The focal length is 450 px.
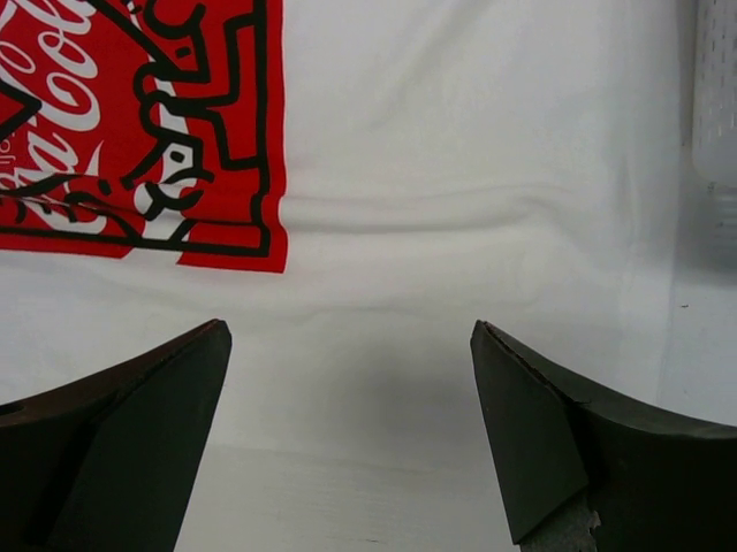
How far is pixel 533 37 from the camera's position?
25.0cm

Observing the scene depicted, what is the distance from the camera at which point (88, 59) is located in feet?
0.921

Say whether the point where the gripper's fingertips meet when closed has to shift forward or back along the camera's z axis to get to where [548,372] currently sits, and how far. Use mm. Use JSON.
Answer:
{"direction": "back", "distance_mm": 50}

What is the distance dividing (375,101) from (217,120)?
0.098 m

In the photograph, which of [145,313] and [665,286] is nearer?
[665,286]

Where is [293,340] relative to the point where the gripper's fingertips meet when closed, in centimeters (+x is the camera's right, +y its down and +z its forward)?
(-4.0, 1.9, 12.7)

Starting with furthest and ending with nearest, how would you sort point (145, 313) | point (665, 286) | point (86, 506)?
point (145, 313) > point (665, 286) > point (86, 506)

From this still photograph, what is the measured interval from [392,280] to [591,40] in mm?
173

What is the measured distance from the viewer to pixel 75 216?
0.945ft

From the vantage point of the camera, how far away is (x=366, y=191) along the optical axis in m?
0.266

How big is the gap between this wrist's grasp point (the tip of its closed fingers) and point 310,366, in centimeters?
13.5

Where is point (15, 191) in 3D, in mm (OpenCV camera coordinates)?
(-231, -60, 292)

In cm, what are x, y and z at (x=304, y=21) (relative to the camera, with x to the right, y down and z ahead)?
(-3.8, -15.5, 26.5)

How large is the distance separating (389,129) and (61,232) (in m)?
0.221

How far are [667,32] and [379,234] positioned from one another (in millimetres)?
191

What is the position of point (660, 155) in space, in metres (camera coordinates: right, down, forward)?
(0.161, -0.070, 0.247)

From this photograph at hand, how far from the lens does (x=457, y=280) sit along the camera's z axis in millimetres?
263

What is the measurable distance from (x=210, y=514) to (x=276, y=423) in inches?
3.09

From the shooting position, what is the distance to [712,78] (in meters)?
0.211

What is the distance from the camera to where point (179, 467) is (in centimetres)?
11.2

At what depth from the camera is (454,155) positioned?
0.259 m

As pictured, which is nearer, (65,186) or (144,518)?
(144,518)

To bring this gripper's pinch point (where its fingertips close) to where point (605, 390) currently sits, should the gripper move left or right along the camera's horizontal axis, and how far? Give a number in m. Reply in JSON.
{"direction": "right", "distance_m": 0.054}

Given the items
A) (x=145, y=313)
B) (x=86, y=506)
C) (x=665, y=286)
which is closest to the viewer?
(x=86, y=506)

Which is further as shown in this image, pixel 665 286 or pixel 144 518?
pixel 665 286

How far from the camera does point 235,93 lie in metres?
0.272

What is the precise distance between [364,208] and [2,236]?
0.242 m
